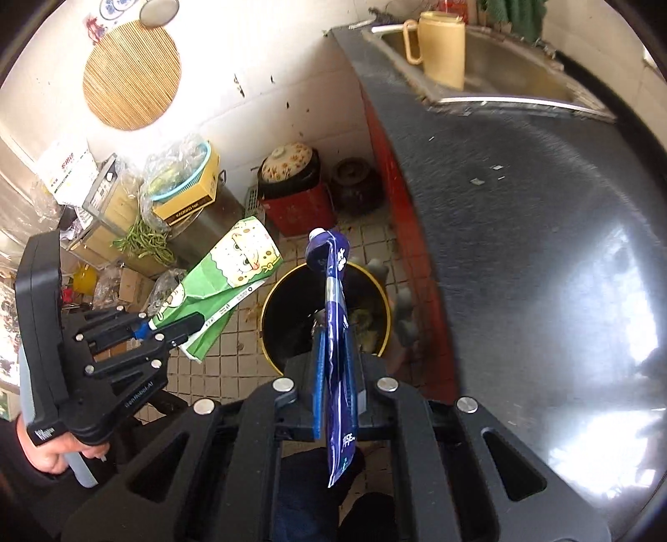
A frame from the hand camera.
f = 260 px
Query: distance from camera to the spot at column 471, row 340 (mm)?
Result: 138
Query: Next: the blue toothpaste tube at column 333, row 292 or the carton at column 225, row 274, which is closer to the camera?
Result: blue toothpaste tube
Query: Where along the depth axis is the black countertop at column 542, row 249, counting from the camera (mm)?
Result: 143
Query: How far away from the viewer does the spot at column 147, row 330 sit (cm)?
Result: 16.2
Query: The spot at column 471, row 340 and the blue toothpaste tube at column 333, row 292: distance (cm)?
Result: 9.1
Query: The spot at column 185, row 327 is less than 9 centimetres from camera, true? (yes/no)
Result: no
